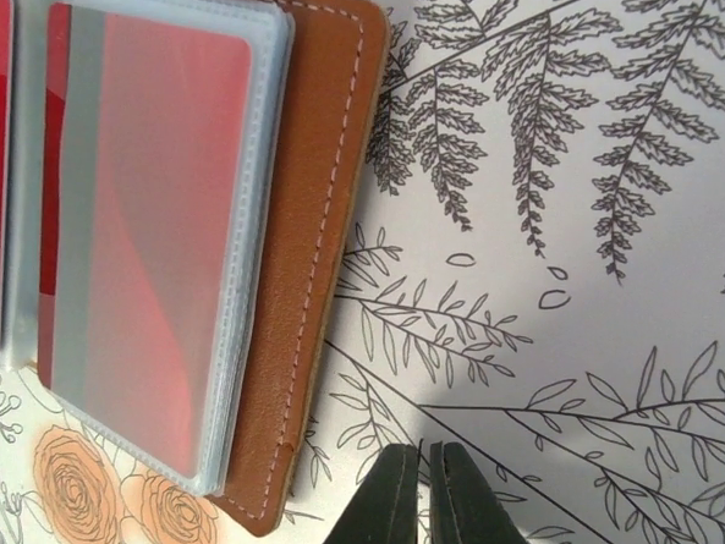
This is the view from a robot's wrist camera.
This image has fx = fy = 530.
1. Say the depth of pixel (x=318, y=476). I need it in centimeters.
11.1 centimeters
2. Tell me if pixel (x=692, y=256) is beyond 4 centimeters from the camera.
Yep
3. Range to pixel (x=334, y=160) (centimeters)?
9.1 centimeters
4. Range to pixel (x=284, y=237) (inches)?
3.8 inches
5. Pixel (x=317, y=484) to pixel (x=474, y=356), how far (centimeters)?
4.7 centimeters
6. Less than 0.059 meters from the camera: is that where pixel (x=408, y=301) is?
Nope
